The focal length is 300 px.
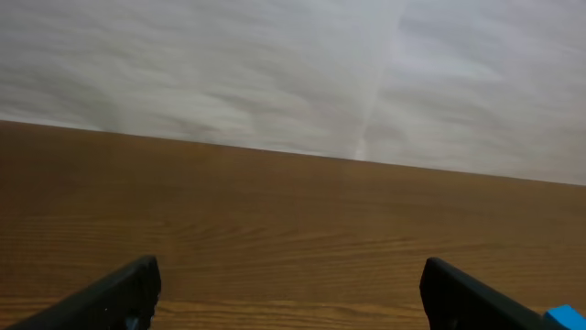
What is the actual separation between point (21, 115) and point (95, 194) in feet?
1.061

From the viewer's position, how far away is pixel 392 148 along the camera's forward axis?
702mm

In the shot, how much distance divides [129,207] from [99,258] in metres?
0.098

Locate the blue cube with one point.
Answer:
(569, 314)

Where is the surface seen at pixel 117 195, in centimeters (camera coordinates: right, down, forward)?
(-25.6, 4.5, 44.8)

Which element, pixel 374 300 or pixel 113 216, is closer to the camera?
pixel 374 300

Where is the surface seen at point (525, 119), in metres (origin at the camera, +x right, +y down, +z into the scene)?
(0.560, -0.108, 0.689)

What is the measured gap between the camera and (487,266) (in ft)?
1.462

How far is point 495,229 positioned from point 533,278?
11.6cm

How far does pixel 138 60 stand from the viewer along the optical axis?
55.8 cm

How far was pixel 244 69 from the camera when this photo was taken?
583 millimetres

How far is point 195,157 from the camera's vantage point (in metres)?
0.589

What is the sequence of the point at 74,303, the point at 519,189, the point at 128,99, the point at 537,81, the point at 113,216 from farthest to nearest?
the point at 519,189, the point at 537,81, the point at 128,99, the point at 113,216, the point at 74,303

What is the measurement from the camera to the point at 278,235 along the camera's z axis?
43.1cm

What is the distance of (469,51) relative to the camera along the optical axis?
0.599 meters

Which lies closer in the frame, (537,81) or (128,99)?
(128,99)

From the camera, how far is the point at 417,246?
1.517 ft

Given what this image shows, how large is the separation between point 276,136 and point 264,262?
1.112 feet
